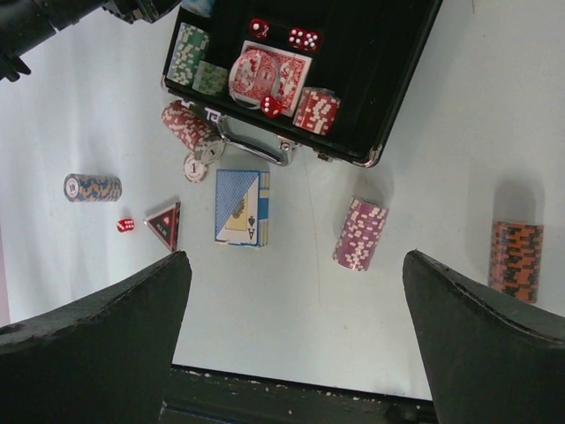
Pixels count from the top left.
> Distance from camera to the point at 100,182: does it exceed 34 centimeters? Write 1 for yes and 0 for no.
1
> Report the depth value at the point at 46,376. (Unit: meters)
0.067 meters
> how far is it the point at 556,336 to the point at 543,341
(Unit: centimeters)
0.5 centimeters
